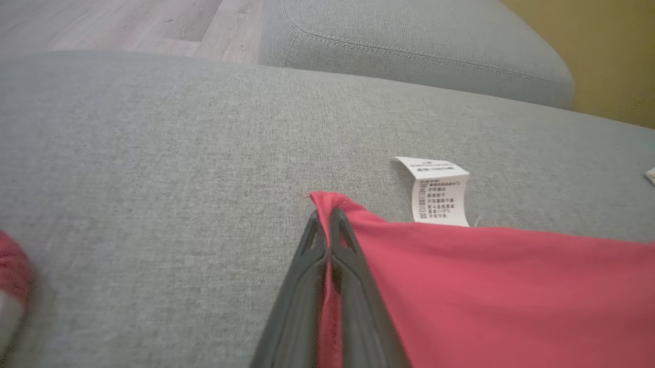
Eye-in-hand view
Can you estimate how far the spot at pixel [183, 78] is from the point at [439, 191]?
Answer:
Roughly 6.9in.
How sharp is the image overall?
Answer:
The image is somewhat soft and blurry, especially toward the edges.
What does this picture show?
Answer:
A dark two-fingered gripper pinches the corner of a pinkish-red piece of fabric with a white printed tag beside it, over a grey upholstered surface.
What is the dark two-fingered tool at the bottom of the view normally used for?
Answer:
It is a gripper, used for grasping and holding objects.
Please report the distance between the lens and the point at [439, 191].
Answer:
Approximately 4.9in.
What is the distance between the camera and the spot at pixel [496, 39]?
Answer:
Roughly 15.2in.
